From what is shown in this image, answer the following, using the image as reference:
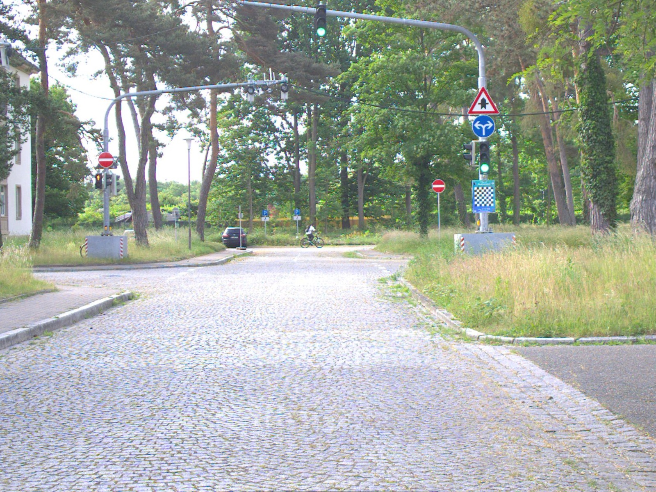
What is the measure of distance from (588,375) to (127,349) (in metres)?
5.90

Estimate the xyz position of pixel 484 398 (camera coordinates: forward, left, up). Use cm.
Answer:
(1214, -135, -131)

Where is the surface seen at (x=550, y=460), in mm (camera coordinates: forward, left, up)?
(9230, -1461, -1396)

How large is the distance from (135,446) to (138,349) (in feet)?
24.6

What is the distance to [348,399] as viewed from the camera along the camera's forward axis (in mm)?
11898

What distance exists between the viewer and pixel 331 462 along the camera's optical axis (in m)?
8.76

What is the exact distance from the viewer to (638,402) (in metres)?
11.7

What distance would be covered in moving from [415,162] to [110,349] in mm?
52224

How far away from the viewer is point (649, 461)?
30.0 ft

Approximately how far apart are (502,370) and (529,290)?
5.72 m

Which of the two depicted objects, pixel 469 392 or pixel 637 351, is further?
pixel 637 351

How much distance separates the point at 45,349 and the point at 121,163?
3689 cm

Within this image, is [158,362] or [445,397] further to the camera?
[158,362]

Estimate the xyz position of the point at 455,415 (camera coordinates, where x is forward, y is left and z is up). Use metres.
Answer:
(11.01, -1.00, -1.32)

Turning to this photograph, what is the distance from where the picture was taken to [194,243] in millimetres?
64479

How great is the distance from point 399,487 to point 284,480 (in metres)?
0.72

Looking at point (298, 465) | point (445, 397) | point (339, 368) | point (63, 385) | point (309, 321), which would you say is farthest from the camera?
point (309, 321)

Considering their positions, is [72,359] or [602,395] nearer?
[602,395]

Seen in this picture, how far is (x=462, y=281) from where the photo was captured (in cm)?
2588

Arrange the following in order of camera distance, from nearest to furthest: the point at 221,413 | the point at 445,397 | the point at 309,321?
the point at 221,413
the point at 445,397
the point at 309,321

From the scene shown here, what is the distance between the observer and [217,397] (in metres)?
11.9

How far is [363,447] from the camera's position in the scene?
371 inches

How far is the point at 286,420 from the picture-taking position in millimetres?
10552
